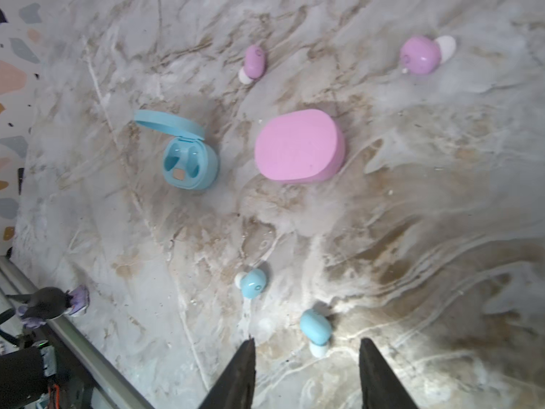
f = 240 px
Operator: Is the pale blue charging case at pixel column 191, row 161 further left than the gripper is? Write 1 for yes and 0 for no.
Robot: 1
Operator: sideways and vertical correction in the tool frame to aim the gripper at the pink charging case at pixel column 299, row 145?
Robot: Move the gripper 0.003 m to the left and 0.056 m up.
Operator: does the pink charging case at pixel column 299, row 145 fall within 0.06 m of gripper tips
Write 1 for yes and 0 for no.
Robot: 0
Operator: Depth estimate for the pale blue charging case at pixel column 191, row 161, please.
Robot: That's 0.207 m.
